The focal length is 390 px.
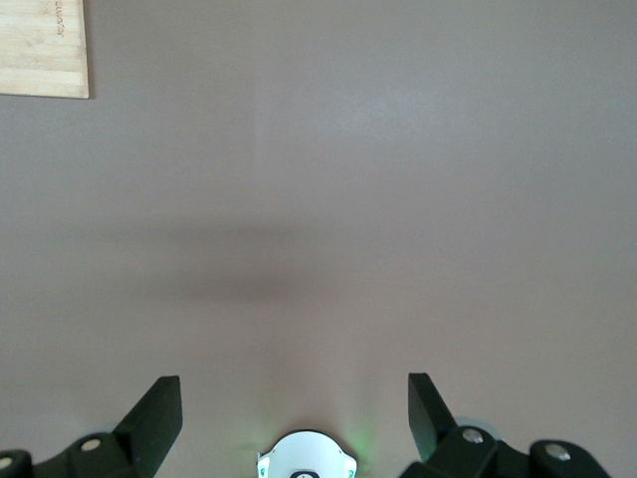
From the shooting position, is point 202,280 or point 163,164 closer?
point 163,164

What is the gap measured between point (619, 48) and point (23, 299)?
1.057 m

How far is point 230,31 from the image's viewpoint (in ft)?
1.901

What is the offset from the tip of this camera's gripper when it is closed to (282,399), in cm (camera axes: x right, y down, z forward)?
(-6.1, 23.4, 54.5)

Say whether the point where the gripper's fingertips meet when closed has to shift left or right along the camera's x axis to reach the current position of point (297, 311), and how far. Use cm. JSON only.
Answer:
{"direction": "left", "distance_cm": 3.1}

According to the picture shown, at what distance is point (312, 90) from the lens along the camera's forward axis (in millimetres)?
596

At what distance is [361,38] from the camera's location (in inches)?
22.83

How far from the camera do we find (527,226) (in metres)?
0.638

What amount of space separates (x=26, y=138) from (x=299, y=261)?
482 mm

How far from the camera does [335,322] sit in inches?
26.60

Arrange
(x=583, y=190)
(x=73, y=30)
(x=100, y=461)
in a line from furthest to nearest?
(x=583, y=190)
(x=73, y=30)
(x=100, y=461)

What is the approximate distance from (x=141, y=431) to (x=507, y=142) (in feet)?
2.109

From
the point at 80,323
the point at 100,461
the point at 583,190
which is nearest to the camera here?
the point at 100,461

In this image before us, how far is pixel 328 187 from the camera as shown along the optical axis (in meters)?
0.627

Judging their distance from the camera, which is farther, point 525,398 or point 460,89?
point 525,398

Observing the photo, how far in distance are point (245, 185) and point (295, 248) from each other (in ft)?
0.431

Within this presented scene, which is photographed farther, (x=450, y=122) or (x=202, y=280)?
(x=202, y=280)

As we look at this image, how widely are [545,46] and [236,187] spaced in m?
0.526

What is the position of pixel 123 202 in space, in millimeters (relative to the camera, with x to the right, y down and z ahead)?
(-327, -63, 635)

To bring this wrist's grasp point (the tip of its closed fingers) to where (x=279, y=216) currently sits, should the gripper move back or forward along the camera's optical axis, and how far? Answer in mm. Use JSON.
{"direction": "forward", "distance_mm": 474}

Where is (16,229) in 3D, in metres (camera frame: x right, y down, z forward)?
(-0.515, -0.019, 0.645)

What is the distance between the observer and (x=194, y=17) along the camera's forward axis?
22.67 inches

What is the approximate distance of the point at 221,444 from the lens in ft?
2.393

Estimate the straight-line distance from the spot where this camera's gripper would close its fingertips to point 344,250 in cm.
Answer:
49.0

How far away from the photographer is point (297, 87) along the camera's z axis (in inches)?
23.44

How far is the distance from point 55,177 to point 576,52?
848 millimetres

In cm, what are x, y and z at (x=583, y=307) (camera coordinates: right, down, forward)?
(45.9, 11.6, 66.6)
